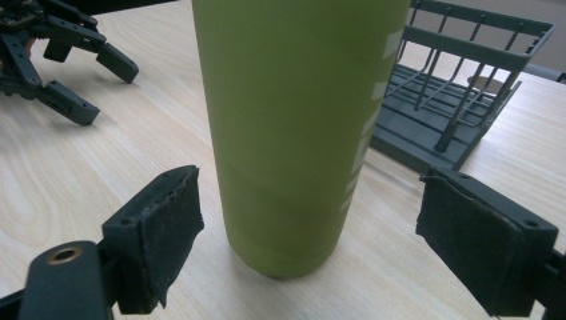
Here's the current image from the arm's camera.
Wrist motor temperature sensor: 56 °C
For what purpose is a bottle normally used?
Holding liquids for drinking
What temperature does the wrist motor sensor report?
The wrist motor sensor reports a temperature of 56 °C.
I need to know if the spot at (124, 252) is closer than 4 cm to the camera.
Nope
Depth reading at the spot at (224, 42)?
8.3 cm
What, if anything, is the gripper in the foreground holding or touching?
Nothing
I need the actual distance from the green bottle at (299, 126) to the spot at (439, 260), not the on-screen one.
14.8 cm
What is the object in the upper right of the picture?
A dark grey dish rack
